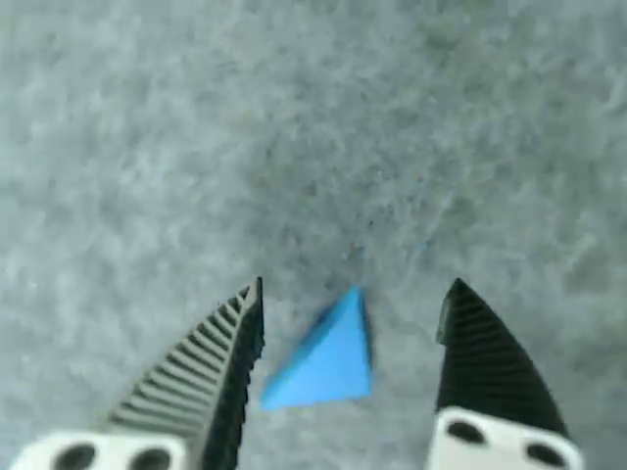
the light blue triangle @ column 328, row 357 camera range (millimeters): 130
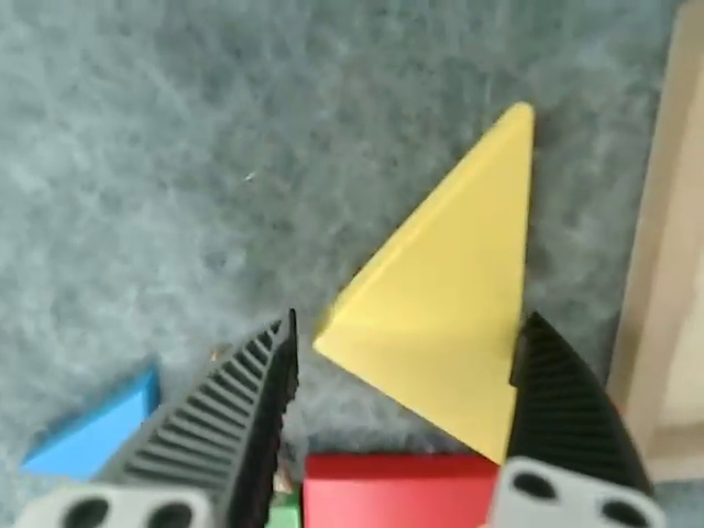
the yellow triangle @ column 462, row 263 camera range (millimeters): 110
